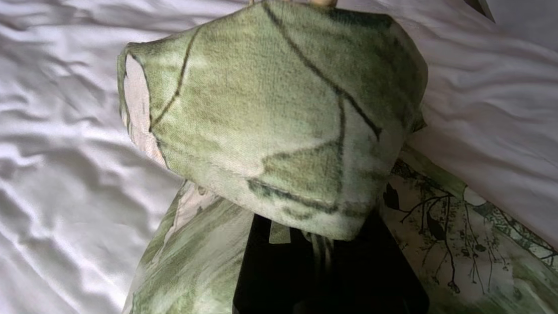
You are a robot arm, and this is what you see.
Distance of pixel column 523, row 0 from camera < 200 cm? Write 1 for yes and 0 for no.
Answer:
1
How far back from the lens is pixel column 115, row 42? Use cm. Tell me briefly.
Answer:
Estimated at 33.4 cm.
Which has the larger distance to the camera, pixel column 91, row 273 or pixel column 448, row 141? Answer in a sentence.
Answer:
Pixel column 448, row 141 is the more distant one.
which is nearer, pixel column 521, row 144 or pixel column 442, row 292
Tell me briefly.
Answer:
Looks like pixel column 442, row 292.
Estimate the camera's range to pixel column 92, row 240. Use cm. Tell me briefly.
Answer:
About 24.8 cm.
